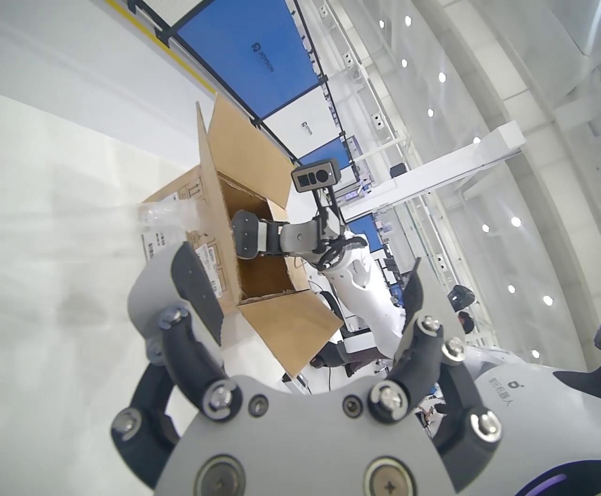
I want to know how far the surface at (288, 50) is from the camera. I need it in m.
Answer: about 2.21 m
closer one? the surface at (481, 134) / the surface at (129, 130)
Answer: the surface at (129, 130)
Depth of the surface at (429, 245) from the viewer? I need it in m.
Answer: about 6.27 m
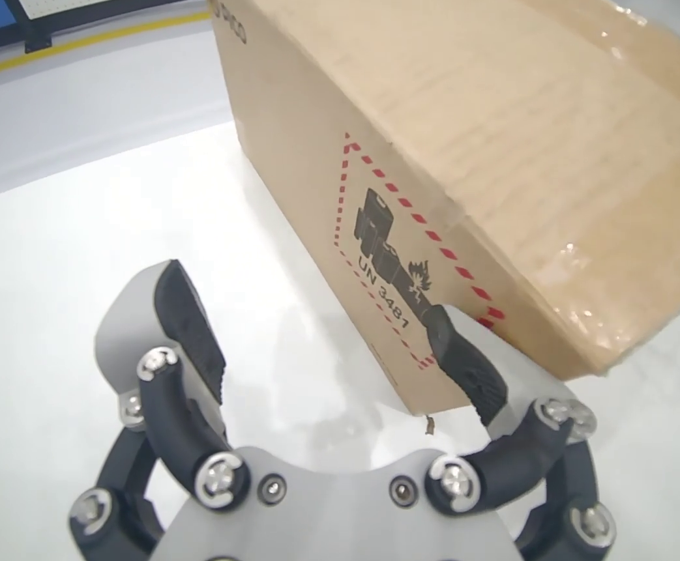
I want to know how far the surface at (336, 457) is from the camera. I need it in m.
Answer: about 0.21 m
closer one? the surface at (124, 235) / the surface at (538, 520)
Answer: the surface at (538, 520)
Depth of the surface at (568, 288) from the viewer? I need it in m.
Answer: about 0.08 m
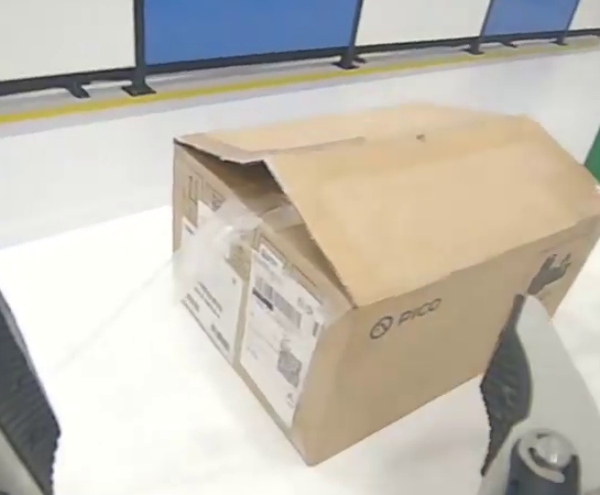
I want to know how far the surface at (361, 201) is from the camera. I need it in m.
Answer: about 0.36 m
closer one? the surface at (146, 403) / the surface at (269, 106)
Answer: the surface at (146, 403)
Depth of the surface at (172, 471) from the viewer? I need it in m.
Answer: about 0.37 m
